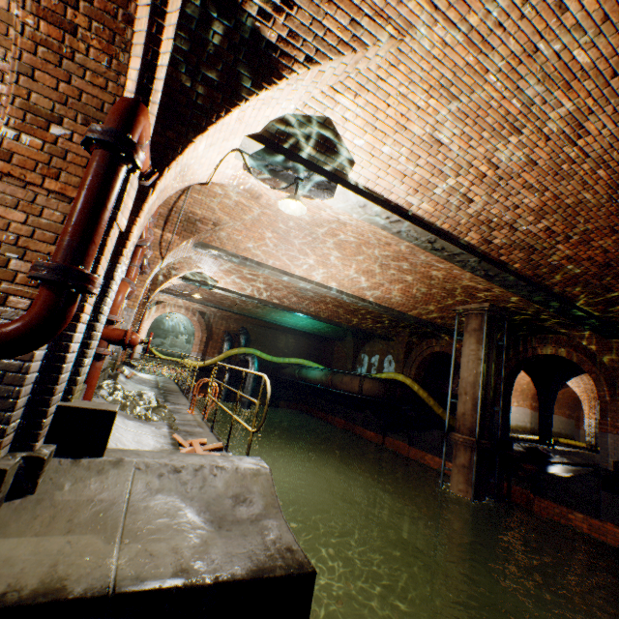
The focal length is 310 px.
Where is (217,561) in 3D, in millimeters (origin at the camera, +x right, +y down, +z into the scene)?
(-701, 1911, 2348)

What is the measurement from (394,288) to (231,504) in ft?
27.4

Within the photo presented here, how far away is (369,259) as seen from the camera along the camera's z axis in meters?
8.45

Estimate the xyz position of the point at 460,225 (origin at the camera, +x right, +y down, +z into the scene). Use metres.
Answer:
(2.71, -1.50, 5.53)

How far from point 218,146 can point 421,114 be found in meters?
2.56

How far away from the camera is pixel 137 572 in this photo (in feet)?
6.83

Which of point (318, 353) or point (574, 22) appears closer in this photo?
point (574, 22)

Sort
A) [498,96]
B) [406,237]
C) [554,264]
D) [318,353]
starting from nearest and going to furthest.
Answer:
[498,96], [406,237], [554,264], [318,353]

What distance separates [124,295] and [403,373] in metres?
16.2

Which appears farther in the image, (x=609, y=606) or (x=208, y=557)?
(x=609, y=606)

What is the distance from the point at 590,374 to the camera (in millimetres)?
10750

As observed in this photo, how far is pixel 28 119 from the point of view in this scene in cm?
245

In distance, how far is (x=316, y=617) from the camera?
889cm

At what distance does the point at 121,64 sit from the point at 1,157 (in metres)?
1.18

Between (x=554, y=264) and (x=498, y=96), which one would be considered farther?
(x=554, y=264)

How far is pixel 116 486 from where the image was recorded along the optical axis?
277 cm

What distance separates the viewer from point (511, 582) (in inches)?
372

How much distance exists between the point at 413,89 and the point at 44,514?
5265 mm

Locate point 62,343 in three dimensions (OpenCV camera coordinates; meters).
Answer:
(-2.17, 0.30, 2.72)

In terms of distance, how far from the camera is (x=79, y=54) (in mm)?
2395

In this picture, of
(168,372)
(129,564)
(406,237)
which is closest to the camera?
(129,564)

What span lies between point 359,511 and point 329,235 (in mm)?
14065

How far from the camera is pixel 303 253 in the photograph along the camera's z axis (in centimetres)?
873
